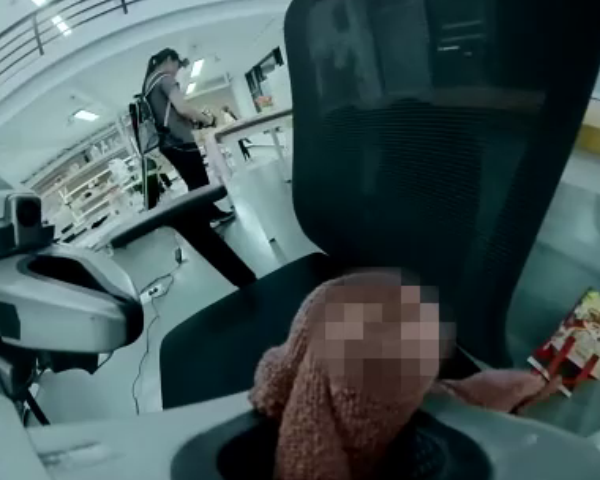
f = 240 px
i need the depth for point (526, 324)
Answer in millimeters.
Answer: 611 mm
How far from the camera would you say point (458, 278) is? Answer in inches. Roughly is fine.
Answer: 9 in
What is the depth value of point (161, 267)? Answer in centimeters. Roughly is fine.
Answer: 186 cm
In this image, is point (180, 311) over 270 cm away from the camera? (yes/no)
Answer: no
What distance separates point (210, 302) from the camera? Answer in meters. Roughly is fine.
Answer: 1.29 m
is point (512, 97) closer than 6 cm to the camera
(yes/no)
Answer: no
